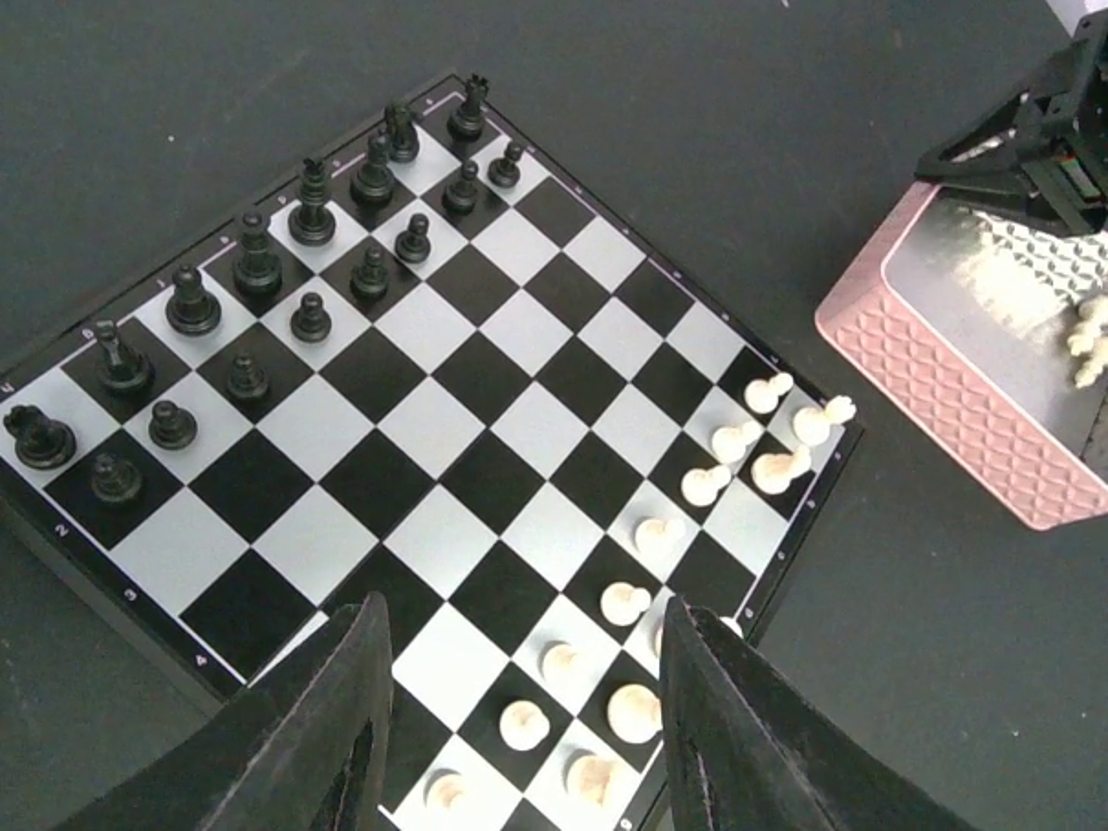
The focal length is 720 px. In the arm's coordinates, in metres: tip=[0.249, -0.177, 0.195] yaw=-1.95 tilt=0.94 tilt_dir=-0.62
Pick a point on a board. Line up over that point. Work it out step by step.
Board: at (458, 456)
Where the gripper would land: (373, 705)
Error right in the picture ≈ 0.023 m
Error up in the picture ≈ 0.091 m
Picture right, in the arm's axes = (cos(yaw), sin(yaw)) = (cos(-1.95), sin(-1.95)) = (-0.370, -0.929)
Picture up, in the arm's axes = (-sin(yaw), cos(yaw)) = (0.929, -0.370)
Move = error right × picture right + error up × picture up = 0.023 × (-0.370, -0.929) + 0.091 × (0.929, -0.370) = (0.076, -0.055) m
New position = tip + move = (0.249, -0.177) + (0.076, -0.055) = (0.325, -0.232) m
Distance to move = √(0.076² + (-0.055)²) = 0.094 m
Lined up already (within 0.02 m)? 0.094 ≥ 0.02, so no
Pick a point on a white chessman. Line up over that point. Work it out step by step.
White chessman: at (812, 423)
Where the gripper would land: (373, 705)
Error right in the picture ≈ 0.188 m
Error up in the picture ≈ 0.125 m
Picture right, in the arm's axes = (cos(yaw), sin(yaw)) = (cos(-1.95), sin(-1.95)) = (-0.370, -0.929)
Picture up, in the arm's axes = (-sin(yaw), cos(yaw)) = (0.929, -0.370)
Move = error right × picture right + error up × picture up = 0.188 × (-0.370, -0.929) + 0.125 × (0.929, -0.370) = (0.047, -0.221) m
New position = tip + move = (0.249, -0.177) + (0.047, -0.221) = (0.296, -0.398) m
Distance to move = √(0.047² + (-0.221)²) = 0.226 m
Lined up already (within 0.02 m)? 0.226 ≥ 0.02, so no
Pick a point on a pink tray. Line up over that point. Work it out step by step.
Pink tray: at (951, 310)
Where the gripper would land: (373, 705)
Error right in the picture ≈ 0.316 m
Error up in the picture ≈ 0.223 m
Picture right, in the arm's axes = (cos(yaw), sin(yaw)) = (cos(-1.95), sin(-1.95)) = (-0.370, -0.929)
Picture up, in the arm's axes = (-sin(yaw), cos(yaw)) = (0.929, -0.370)
Move = error right × picture right + error up × picture up = 0.316 × (-0.370, -0.929) + 0.223 × (0.929, -0.370) = (0.090, -0.376) m
New position = tip + move = (0.249, -0.177) + (0.090, -0.376) = (0.339, -0.553) m
Distance to move = √(0.090² + (-0.376)²) = 0.387 m
Lined up already (within 0.02 m)? 0.387 ≥ 0.02, so no
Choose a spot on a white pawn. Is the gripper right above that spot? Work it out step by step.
White pawn: at (764, 392)
Where the gripper would land: (373, 705)
Error right in the picture ≈ 0.163 m
Error up in the picture ≈ 0.137 m
Picture right, in the arm's axes = (cos(yaw), sin(yaw)) = (cos(-1.95), sin(-1.95)) = (-0.370, -0.929)
Picture up, in the arm's axes = (-sin(yaw), cos(yaw)) = (0.929, -0.370)
Move = error right × picture right + error up × picture up = 0.163 × (-0.370, -0.929) + 0.137 × (0.929, -0.370) = (0.067, -0.202) m
New position = tip + move = (0.249, -0.177) + (0.067, -0.202) = (0.316, -0.379) m
Distance to move = √(0.067² + (-0.202)²) = 0.213 m
Lined up (within 0.02 m)? 0.213 ≥ 0.02, so no
